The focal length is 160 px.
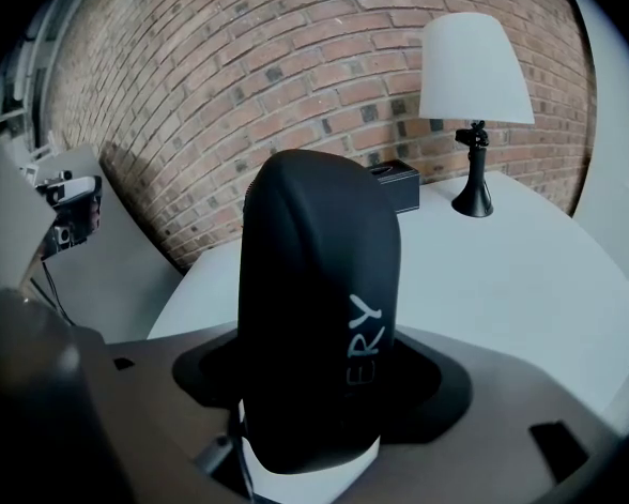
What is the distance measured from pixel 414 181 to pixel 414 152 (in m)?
0.15

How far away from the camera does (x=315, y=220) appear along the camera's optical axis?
0.217 feet

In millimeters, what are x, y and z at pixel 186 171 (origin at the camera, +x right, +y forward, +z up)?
(-444, 437, 270)

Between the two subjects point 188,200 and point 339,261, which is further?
point 188,200

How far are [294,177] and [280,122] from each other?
412mm

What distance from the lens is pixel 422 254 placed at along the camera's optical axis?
0.833ft

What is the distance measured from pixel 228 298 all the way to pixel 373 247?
408 millimetres

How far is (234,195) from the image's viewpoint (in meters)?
0.49

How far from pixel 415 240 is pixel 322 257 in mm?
292

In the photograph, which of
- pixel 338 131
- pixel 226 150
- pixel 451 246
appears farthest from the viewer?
pixel 226 150

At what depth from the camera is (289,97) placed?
0.983ft

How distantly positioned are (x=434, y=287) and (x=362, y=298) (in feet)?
0.70

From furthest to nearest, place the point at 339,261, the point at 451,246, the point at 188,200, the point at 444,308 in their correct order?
the point at 188,200 > the point at 451,246 > the point at 444,308 > the point at 339,261

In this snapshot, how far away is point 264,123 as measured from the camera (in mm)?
345

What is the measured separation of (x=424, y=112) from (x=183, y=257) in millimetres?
1087

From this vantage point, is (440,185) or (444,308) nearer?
(444,308)

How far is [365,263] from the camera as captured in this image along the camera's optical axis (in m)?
0.07

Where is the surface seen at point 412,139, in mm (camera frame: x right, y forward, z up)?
(261, 332, 300)

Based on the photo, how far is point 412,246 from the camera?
27.4 cm

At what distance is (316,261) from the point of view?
0.211 ft

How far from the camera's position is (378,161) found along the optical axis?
387mm

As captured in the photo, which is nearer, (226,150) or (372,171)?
(372,171)

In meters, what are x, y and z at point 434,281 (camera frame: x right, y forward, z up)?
(0.184, 0.210, -0.048)
